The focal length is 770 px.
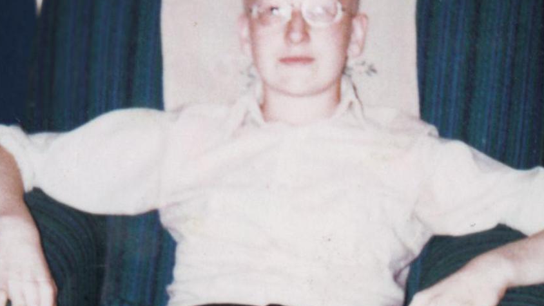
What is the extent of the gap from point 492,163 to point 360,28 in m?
0.37

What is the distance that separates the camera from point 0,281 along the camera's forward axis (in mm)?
1218

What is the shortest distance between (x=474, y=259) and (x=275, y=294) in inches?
13.5

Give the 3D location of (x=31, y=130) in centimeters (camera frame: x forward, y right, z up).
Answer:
(174, -55, 5)

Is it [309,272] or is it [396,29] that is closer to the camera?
[309,272]

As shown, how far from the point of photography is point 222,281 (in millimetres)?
1382

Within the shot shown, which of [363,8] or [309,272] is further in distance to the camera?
[363,8]

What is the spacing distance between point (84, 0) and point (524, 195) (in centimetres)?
102

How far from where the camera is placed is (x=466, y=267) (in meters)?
1.22

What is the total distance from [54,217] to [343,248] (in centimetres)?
57

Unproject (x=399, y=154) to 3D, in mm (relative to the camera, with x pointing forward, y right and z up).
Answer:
(1456, 240, -4)

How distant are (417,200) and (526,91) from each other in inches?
13.3

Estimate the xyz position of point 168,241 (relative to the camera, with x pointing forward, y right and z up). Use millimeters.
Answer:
(1688, -229, -196)

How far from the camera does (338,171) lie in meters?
1.43

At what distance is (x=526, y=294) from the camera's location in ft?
3.93

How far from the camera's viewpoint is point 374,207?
140cm

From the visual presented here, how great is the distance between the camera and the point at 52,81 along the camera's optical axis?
5.62 ft

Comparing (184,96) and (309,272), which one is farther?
(184,96)

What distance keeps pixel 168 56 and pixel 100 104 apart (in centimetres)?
19

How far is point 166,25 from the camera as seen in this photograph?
1670mm

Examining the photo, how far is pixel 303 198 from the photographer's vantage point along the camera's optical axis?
55.3 inches
